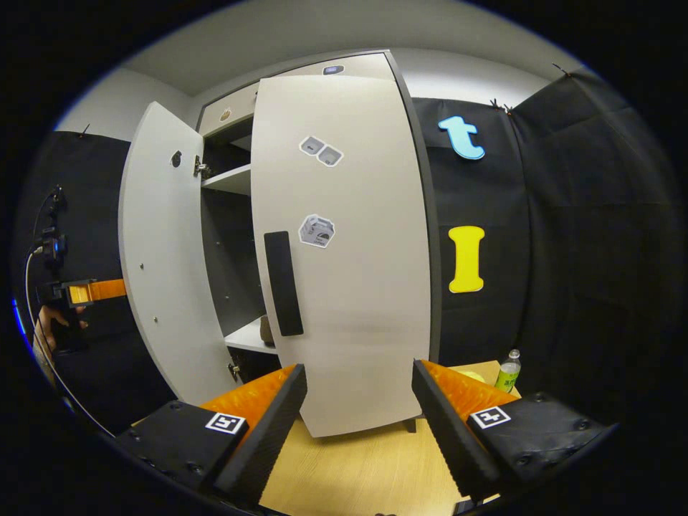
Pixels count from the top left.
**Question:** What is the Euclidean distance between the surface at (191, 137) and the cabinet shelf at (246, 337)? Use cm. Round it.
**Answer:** 62 cm.

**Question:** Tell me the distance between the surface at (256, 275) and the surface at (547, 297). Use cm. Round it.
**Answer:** 116 cm.

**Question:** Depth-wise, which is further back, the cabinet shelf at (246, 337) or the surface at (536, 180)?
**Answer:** The surface at (536, 180).

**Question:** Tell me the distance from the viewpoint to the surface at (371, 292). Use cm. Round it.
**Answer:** 30 cm.

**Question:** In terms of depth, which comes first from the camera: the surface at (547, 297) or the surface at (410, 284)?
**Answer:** The surface at (410, 284).

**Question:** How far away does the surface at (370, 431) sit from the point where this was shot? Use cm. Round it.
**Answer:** 45 cm.

